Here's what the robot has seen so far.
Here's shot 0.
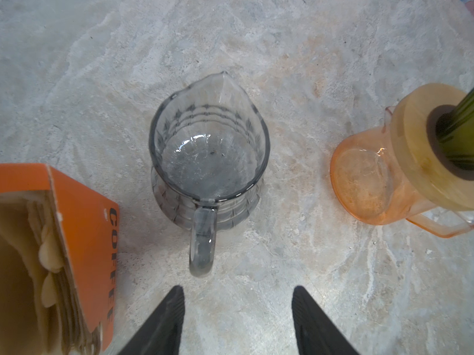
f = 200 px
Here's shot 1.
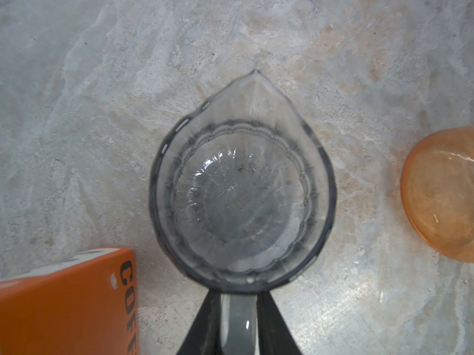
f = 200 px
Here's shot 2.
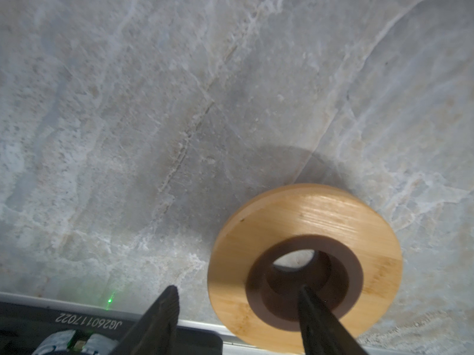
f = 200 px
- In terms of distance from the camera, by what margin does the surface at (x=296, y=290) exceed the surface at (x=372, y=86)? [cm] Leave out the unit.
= 2.6
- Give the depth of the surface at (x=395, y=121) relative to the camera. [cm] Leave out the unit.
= 10.1
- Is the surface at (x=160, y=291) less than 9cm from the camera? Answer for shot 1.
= no
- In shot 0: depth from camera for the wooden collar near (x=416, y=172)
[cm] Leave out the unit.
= 14.3
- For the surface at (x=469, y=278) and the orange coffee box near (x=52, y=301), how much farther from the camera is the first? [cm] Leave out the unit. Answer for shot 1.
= 8.8
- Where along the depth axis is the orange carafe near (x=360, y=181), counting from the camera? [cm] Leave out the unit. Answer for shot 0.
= 24.4
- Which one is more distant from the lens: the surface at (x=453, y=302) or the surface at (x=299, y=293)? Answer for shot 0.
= surface at (x=453, y=302)
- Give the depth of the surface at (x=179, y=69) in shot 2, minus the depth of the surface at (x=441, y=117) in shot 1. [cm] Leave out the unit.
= -9.5
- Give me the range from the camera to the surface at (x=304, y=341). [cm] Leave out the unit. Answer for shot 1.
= 15.9
